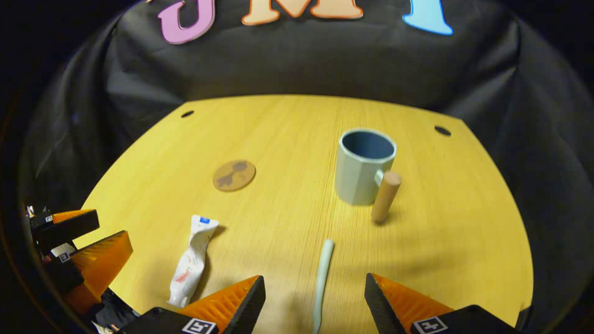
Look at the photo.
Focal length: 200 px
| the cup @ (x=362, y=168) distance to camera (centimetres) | 23.6 |
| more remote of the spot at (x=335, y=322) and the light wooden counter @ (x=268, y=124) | light wooden counter @ (x=268, y=124) |
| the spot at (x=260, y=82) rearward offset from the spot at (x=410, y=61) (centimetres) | 16.7 |
